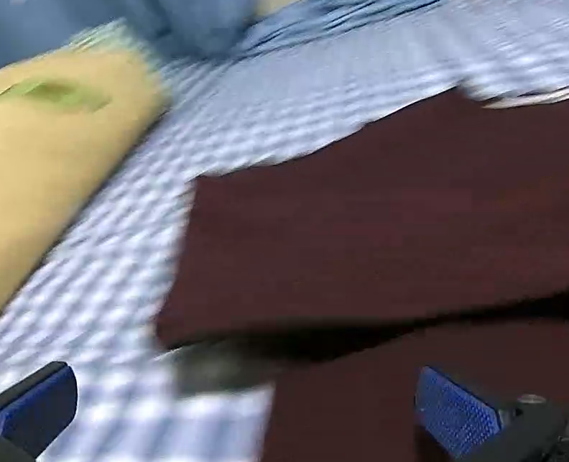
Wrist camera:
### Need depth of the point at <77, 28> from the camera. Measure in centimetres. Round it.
135 centimeters.

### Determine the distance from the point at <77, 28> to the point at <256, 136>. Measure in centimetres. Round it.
103 centimeters.

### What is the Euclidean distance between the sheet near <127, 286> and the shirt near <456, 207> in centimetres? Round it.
24 centimeters.

